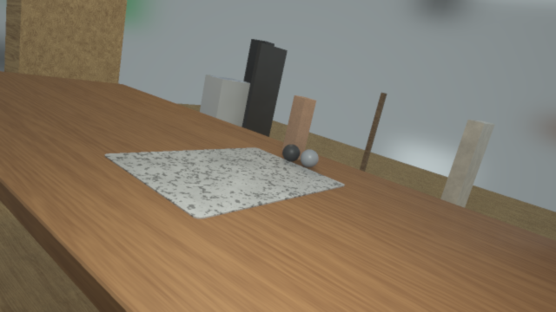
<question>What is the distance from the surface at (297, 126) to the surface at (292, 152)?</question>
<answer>0.074 m</answer>
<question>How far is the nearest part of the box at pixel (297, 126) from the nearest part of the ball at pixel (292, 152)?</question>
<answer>0.008 m</answer>
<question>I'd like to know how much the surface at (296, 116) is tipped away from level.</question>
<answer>89°</answer>
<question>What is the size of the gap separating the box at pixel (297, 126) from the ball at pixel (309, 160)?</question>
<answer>0.036 m</answer>
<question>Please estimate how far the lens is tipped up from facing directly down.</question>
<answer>77°</answer>
